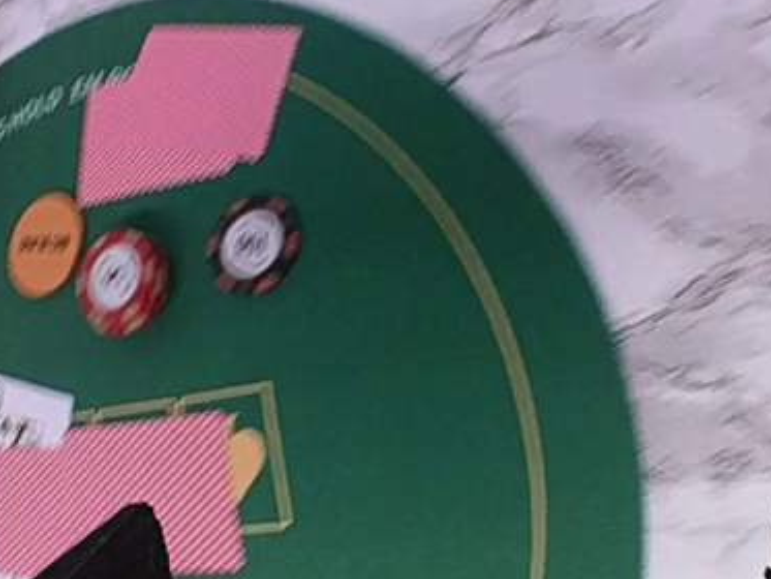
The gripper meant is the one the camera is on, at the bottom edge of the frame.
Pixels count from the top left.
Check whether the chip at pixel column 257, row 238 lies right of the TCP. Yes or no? No.
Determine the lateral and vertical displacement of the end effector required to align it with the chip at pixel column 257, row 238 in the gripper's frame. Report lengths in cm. Move the gripper 8.4 cm left and 5.1 cm down.
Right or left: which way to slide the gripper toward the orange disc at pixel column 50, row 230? left
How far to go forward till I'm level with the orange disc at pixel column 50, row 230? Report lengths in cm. Around 20.4 cm forward.
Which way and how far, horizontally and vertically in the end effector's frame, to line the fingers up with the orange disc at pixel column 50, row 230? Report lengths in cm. Move 20.0 cm left and 6.1 cm down.
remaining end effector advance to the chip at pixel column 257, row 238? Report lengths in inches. Still 7.1 in.
